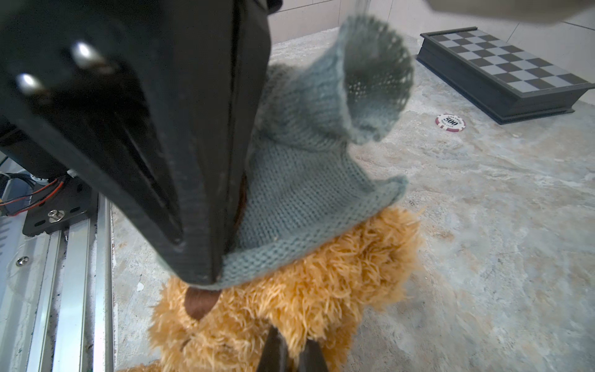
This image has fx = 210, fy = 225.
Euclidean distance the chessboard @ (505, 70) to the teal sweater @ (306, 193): 46.2 cm
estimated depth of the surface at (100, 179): 6.0 cm
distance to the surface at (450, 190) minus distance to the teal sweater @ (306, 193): 17.1 cm
